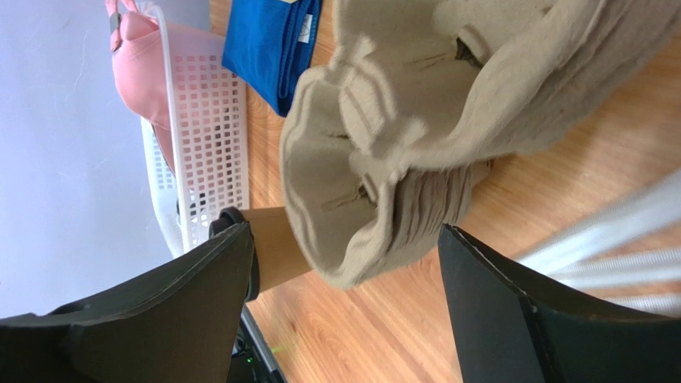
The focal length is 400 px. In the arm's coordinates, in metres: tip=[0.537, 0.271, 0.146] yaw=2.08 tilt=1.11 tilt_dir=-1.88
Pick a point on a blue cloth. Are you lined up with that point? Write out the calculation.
Blue cloth: at (272, 25)
Going straight down, the gripper lands at: (429, 213)
Offset right in the image ≈ -0.234 m
Offset up in the image ≈ 0.126 m
Image right, in the arm's axes = (cos(yaw), sin(yaw)) = (cos(2.08), sin(2.08)) = (-0.487, 0.873)
Image up, in the arm's axes = (-sin(yaw), cos(yaw)) = (-0.873, -0.487)
Move = offset right · image right + offset up · image up = -0.234 · (-0.487, 0.873) + 0.126 · (-0.873, -0.487) = (0.004, -0.266) m
Goal = tip + move = (0.537, 0.271) + (0.004, -0.266) = (0.541, 0.005) m
Distance to move = √(0.004² + (-0.266)²) = 0.266 m
Lined up (within 0.02 m)? 0.266 ≥ 0.02, so no
